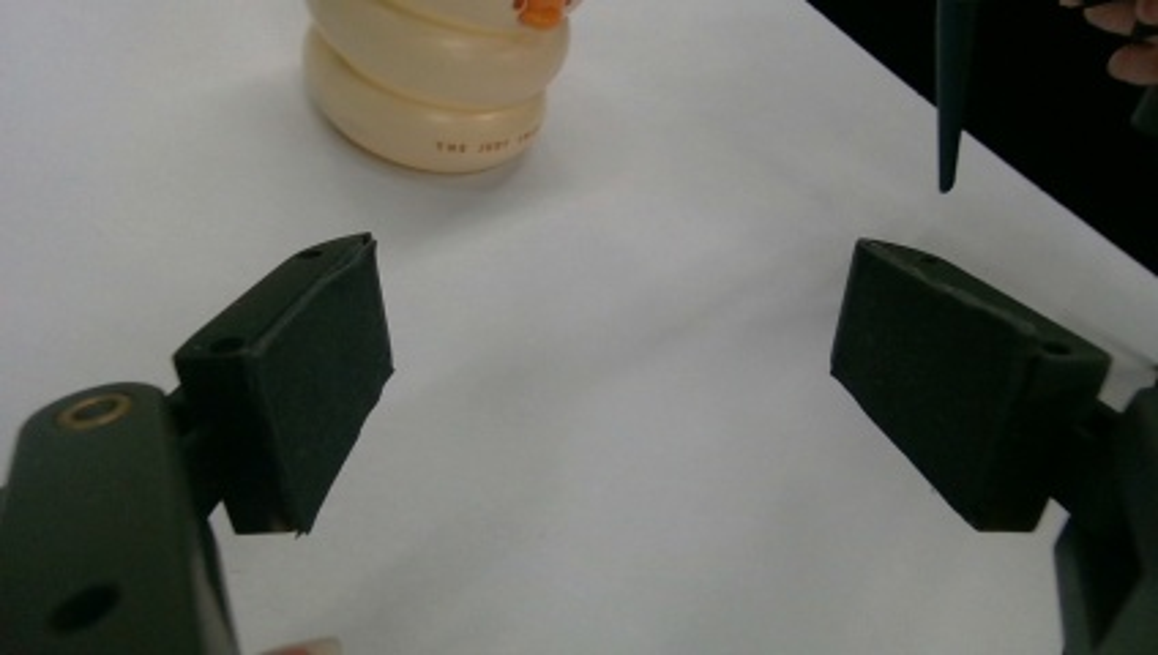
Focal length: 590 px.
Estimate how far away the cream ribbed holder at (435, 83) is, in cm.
22.6
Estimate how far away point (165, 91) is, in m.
0.22
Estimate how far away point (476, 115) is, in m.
0.23
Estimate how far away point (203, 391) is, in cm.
6.6
